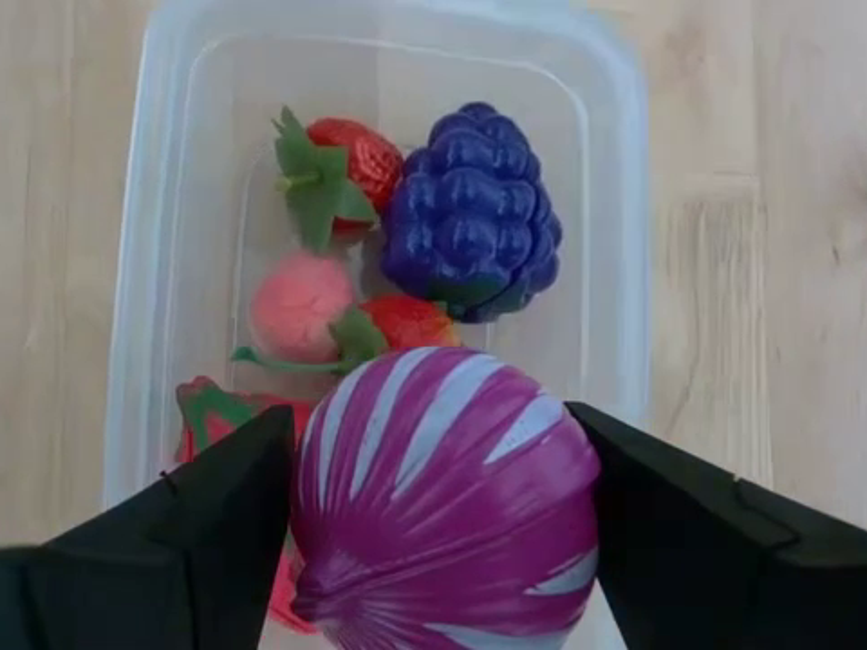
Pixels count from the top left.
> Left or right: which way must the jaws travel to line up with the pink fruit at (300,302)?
left
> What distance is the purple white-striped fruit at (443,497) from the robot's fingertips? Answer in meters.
0.031 m
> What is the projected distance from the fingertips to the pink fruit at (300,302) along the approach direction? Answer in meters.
0.049 m
